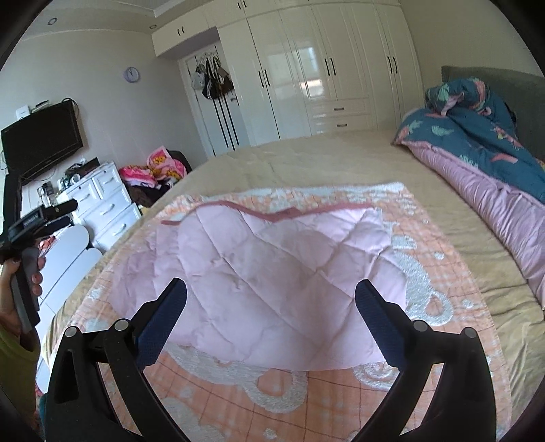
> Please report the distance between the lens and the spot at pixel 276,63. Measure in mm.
~1970 mm
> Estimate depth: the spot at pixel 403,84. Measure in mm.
~1762 mm
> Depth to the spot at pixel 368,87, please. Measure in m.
~1.919 m
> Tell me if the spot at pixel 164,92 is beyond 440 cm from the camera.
nope
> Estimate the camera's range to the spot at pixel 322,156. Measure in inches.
~40.9 in
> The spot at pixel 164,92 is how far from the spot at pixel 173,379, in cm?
~325.6 cm
